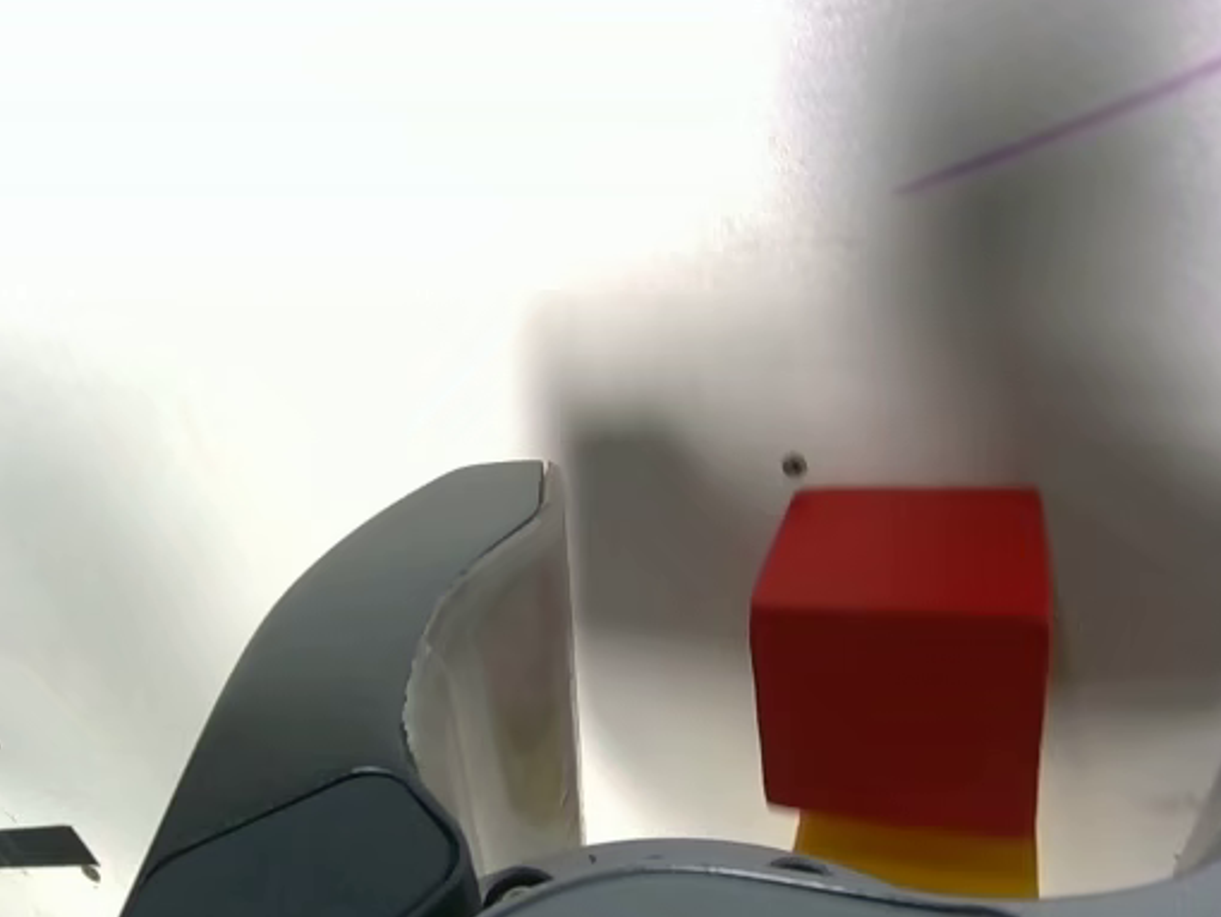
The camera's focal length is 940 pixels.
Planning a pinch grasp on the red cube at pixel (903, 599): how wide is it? 1.6 in
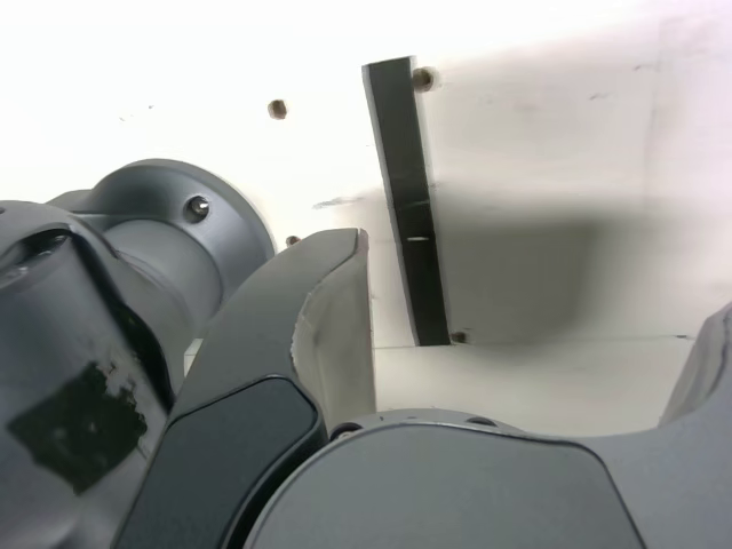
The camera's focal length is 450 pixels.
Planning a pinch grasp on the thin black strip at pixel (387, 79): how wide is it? 0.8 in
